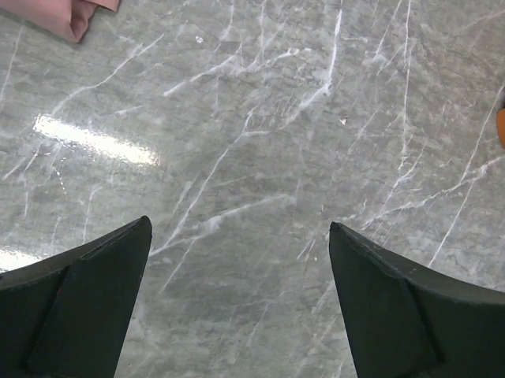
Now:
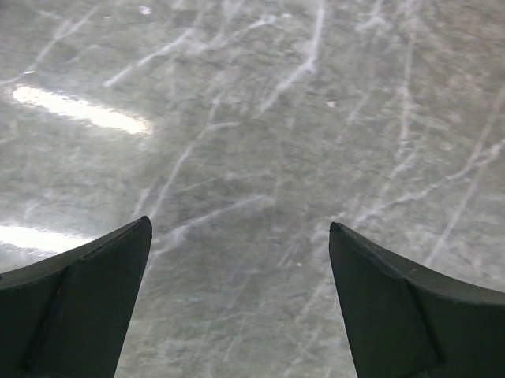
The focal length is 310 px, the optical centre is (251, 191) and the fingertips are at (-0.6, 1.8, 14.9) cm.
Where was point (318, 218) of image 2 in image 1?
[332, 218]
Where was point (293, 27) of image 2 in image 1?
[313, 58]
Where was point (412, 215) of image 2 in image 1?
[413, 222]
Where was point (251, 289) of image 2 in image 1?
[273, 278]
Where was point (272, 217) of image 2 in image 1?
[293, 214]
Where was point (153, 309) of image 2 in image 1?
[188, 290]
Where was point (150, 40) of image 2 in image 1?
[201, 62]
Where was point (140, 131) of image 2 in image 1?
[188, 133]
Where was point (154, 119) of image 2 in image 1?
[199, 124]
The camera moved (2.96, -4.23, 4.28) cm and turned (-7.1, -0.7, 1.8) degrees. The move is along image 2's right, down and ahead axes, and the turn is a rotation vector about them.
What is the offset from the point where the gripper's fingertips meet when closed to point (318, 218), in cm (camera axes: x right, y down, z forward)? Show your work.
In image 1: (332, 218)
Lens distortion: small
Without the rotation = (332, 218) rotated by (7.1, 0.7, -1.8) degrees = (336, 177)
Shift in y = 177 - 218 = -41 px
Pixels from centre = 177 - 191 = -14 px
Depth = (focal length * move down - pixels from centre * move ahead) / shift = (310 * (-4.23) - (-14) * 4.28) / (-41) = (-1311.3 - (-59.92)) / (-41) = -1251.38 / (-41) = 30.5 cm
Right of the camera = (x - centre x) * depth / focal length = (318 - 251) * 30.5 / 310 = 6.6 cm
Down from the camera = (y - centre y) * depth / focal length = (218 - 191) * 30.5 / 310 = 2.7 cm
Offset = (right, down, depth) - fingertips = (6.6, 2.7, 30.5) - (-0.6, 1.8, 14.9) = (7.2, 0.9, 15.6) cm
If I closed now, would that point be between the fingertips? no
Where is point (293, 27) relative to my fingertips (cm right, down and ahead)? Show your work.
In image 1: (313, 58)
Lens distortion: small
Without the rotation = (313, 58) rotated by (7.1, 0.7, -1.8) degrees = (316, 7)
Shift in x = 316 - 293 = 23 px
Pixels from centre = 316 - 251 = 65 px
Depth = (focal length * move right - pixels from centre * move ahead) / shift = (310 * 2.96 - 65 * 4.28) / 23 = (917.6 - 278.2) / 23 = 639.4 / 23 = 27.8 cm
Right of the camera ≈ 3.9 cm
Down from the camera ≈ -14.9 cm
Offset = (right, down, depth) - fingertips = (3.9, -14.9, 27.8) - (-0.6, 1.8, 14.9) = (4.5, -16.7, 12.9) cm
If I closed now, would that point be between the fingertips? no
